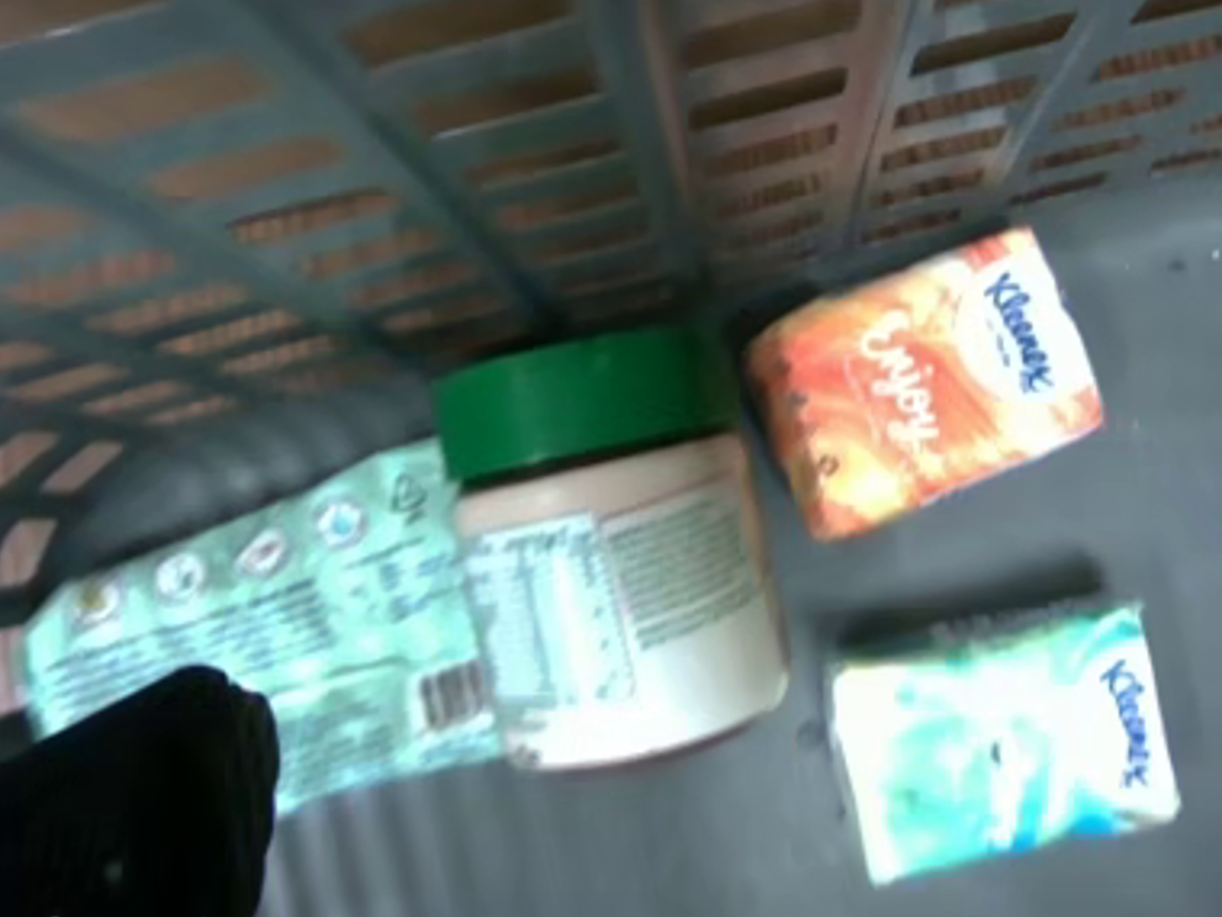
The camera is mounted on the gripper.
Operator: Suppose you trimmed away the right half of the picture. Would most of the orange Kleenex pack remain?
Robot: no
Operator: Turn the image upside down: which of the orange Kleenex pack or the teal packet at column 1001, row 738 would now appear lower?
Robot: the orange Kleenex pack
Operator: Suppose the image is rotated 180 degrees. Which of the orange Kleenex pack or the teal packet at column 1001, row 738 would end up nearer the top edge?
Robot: the teal packet
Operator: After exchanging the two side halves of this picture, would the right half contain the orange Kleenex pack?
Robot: no
